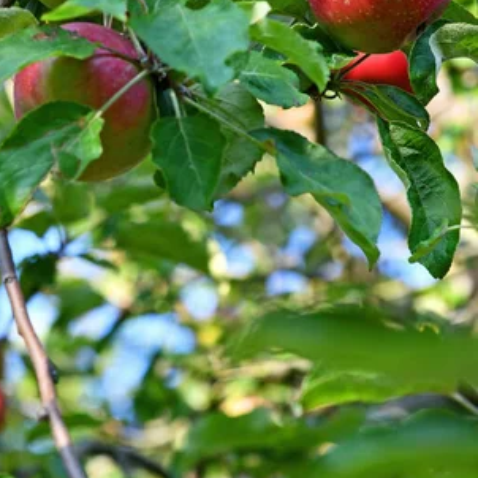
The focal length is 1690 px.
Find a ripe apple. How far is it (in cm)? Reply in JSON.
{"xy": [95, 95], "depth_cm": 82.6}
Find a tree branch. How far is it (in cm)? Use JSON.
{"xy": [18, 303], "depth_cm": 76.0}
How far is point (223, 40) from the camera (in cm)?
73.5
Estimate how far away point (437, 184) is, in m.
0.881
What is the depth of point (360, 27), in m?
0.884
